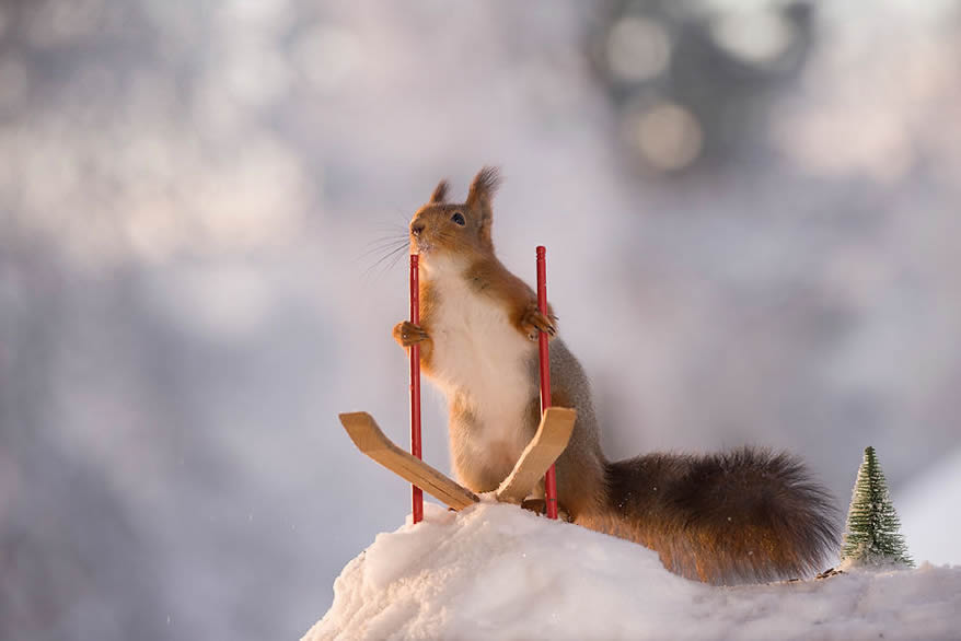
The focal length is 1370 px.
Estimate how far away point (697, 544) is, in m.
0.759
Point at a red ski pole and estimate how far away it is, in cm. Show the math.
Pixel: (544, 372)
Opposite edges: (540, 245), (551, 516)
Span in the image = sqrt((551 - 540)^2 + (516 - 245)^2) = 271 px
Actual span: about 15.2 cm
Depth = focal length * actual span / span in the image = 1370 * 15.2 / 271 = 76.8 cm
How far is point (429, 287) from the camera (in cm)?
81.5
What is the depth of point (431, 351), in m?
0.806
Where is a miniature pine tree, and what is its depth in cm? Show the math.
Pixel: (872, 520)
Opposite edges: (866, 447), (877, 564)
Span in the image = sqrt((877 - 866)^2 + (564 - 447)^2) = 118 px
Actual span: about 6.6 cm
Depth = focal length * actual span / span in the image = 1370 * 6.6 / 118 = 76.6 cm
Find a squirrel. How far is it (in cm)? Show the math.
Pixel: (590, 489)
Opposite edges: (409, 236), (790, 578)
Span in the image = sqrt((790 - 409)^2 + (578 - 236)^2) = 512 px
Actual span: about 29.6 cm
Depth = focal length * actual span / span in the image = 1370 * 29.6 / 512 = 79.2 cm
